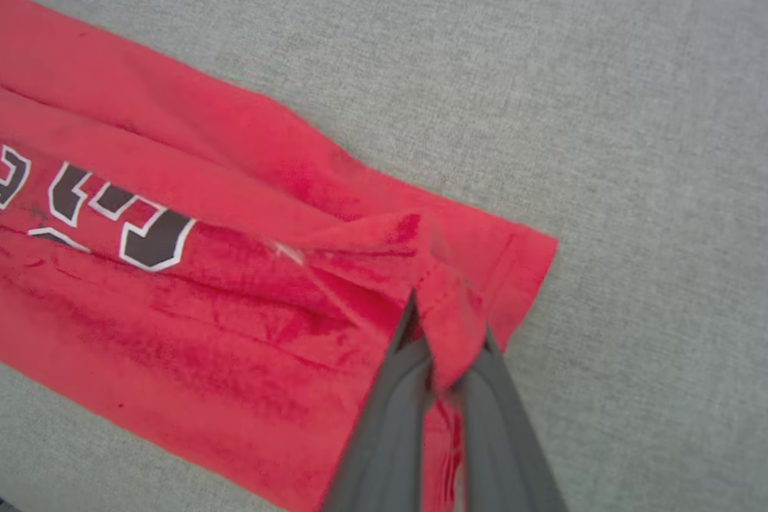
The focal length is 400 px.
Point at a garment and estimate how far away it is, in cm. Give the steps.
Pixel: (196, 313)
Opposite edges: (90, 409), (246, 91)
Apparent span = √((246 − 90)² + (409 − 91)²) = 354 px
True span ≈ 15.6 cm
Distance from the camera = focal length × true span ÷ apparent span = 400 × 15.6 ÷ 354 = 17.6 cm
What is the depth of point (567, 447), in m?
0.15
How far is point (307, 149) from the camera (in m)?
0.17
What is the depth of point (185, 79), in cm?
18.8
